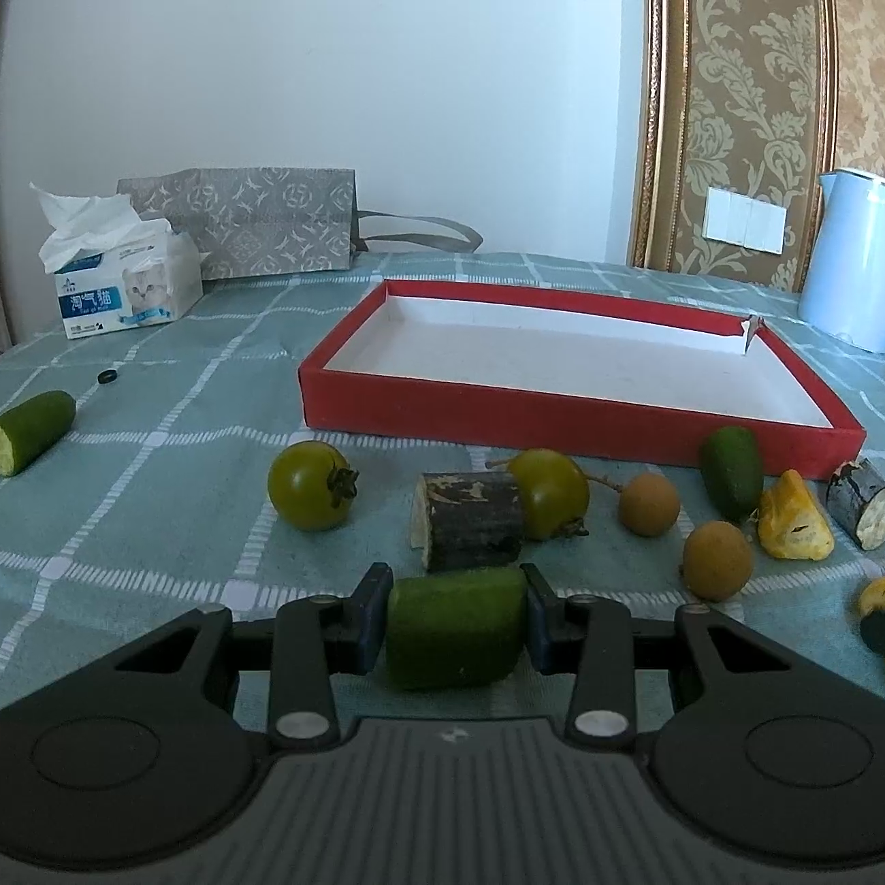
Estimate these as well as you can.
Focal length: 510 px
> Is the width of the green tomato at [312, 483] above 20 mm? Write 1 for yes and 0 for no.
1
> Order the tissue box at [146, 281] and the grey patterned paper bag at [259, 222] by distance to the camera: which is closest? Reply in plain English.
Depth-wise, of the tissue box at [146, 281] and the grey patterned paper bag at [259, 222], the nearer is the tissue box.
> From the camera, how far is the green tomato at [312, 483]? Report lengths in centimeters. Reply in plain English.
The camera sees the green tomato at [312, 483] at a depth of 18.2 cm.
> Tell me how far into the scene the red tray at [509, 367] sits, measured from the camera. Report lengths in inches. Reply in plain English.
The distance between the lens and the red tray at [509, 367] is 13.0 in.
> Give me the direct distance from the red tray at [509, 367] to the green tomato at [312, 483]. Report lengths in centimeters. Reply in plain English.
Measured point to point, the red tray at [509, 367] and the green tomato at [312, 483] are 18.5 cm apart.
